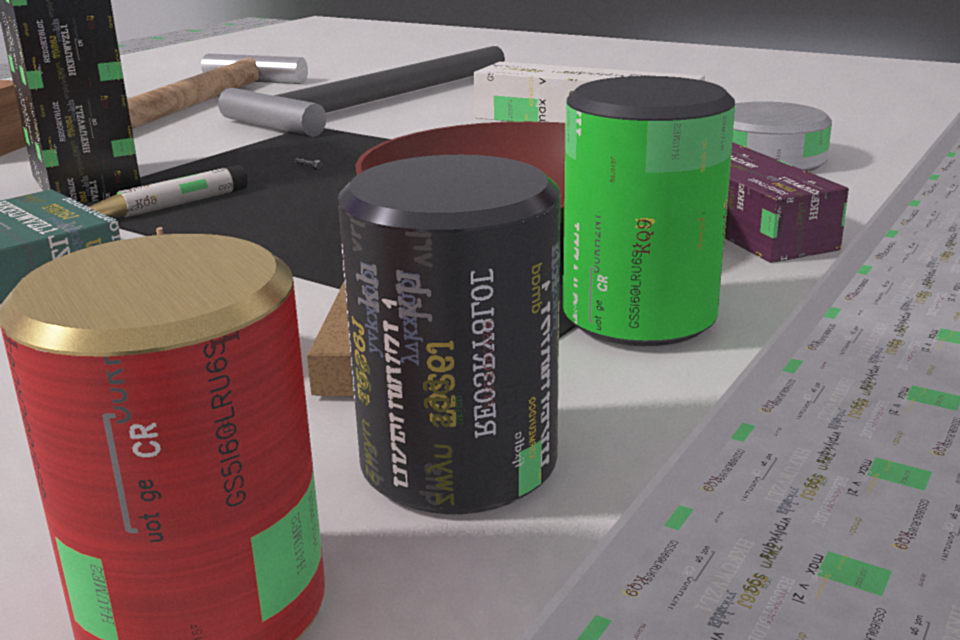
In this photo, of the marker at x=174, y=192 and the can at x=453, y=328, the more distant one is the marker.
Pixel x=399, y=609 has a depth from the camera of 31.0 centimeters.
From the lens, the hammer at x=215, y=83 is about 97.4 centimeters away.
